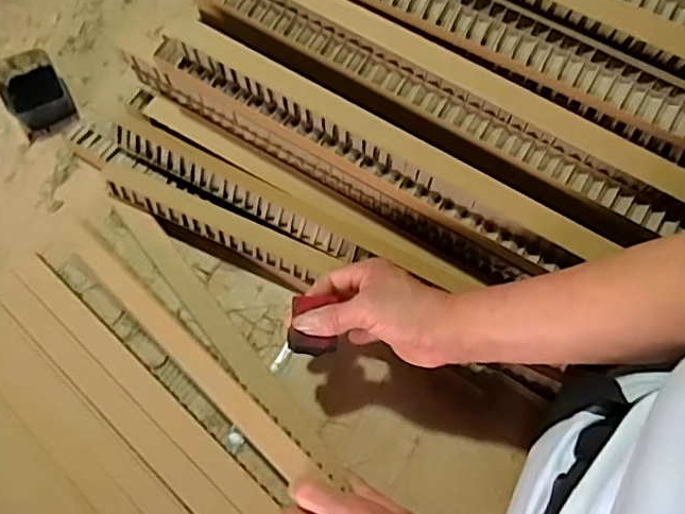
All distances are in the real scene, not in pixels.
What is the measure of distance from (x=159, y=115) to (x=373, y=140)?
239 millimetres

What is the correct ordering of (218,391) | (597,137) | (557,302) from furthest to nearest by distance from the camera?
(218,391)
(597,137)
(557,302)

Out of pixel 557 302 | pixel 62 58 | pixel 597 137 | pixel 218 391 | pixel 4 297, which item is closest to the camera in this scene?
pixel 557 302

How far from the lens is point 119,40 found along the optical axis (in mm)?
580

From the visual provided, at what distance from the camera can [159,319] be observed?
1.832ft

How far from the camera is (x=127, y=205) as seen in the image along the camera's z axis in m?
0.617

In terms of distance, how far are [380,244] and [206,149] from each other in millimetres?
199

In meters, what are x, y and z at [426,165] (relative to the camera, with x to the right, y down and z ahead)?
(0.068, -0.075, 0.492)

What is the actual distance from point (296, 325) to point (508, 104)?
244 millimetres

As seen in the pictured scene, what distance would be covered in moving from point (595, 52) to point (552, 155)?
3.44 inches

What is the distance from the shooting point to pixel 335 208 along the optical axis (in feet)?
1.898

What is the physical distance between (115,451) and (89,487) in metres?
0.033

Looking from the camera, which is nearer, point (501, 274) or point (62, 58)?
point (501, 274)

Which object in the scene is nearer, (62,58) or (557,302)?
(557,302)

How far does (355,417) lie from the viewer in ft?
1.869

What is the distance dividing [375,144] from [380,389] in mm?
230

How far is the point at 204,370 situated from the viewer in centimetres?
54.0

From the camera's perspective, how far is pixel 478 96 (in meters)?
0.490

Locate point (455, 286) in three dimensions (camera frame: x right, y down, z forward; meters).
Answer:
(0.101, 0.026, 0.544)

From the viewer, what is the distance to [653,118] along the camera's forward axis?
45.5 cm

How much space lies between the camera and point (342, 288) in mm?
500

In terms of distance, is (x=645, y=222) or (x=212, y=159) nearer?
(x=645, y=222)

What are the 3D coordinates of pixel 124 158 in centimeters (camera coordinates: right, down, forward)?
(-21.9, -10.0, 62.2)
